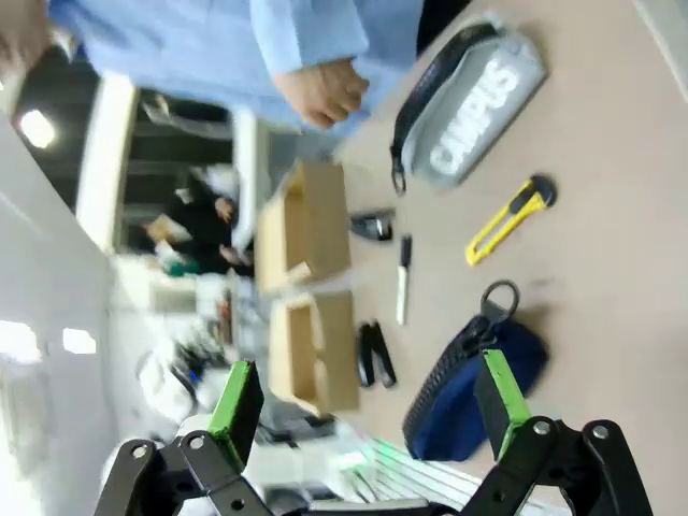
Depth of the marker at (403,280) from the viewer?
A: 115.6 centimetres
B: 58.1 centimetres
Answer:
B
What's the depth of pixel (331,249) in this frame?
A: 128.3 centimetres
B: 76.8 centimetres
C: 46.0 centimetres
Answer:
B
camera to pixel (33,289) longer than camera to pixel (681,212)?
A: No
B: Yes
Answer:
B
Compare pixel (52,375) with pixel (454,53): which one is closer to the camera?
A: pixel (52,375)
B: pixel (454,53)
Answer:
B
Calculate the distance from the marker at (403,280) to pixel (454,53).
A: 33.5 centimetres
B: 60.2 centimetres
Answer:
A
